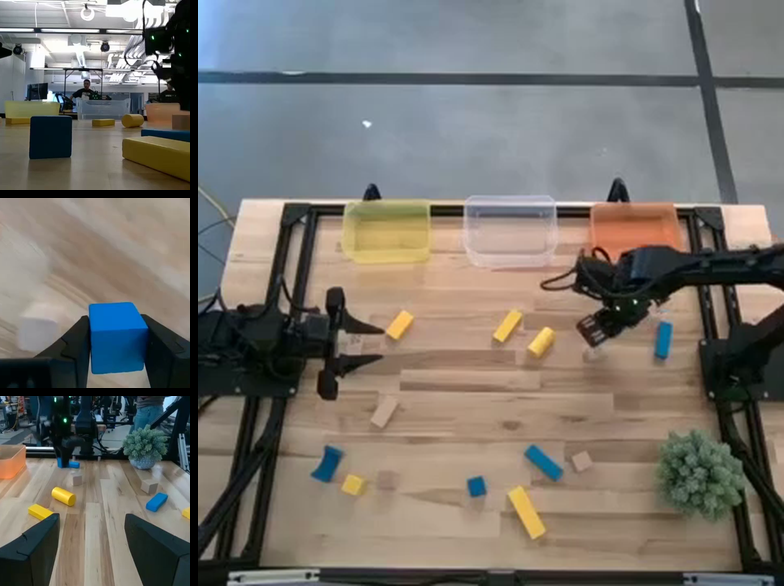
The lateral offset of the tan block at x=149, y=486 from the gripper fingertips is eighteen centimetres to the right.
In the gripper's forward direction, the gap from the tips to the tan block at x=149, y=486 measures thirty-five centimetres.
